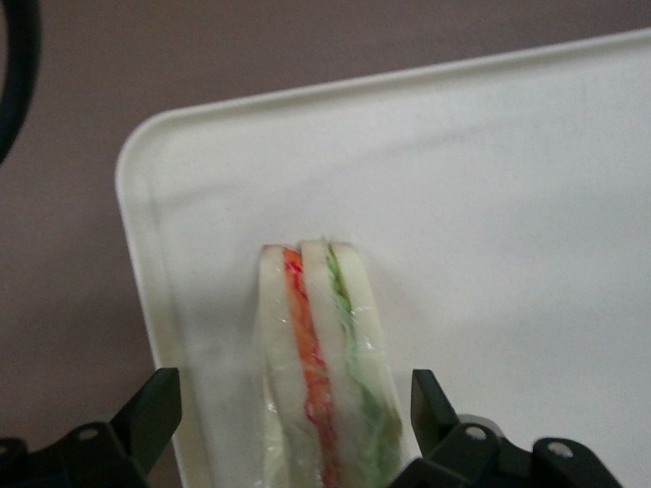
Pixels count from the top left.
(1) I need the offset from my fingertips to the tray at (488, 203) along my own left/right, up/down and forward/back axes.
Solution: Right 9.3 centimetres, up 6.9 centimetres and forward 4.5 centimetres.
(2) How far away is the sandwich at (326, 366) from the hand's fingertips?
Solution: 1.5 centimetres.
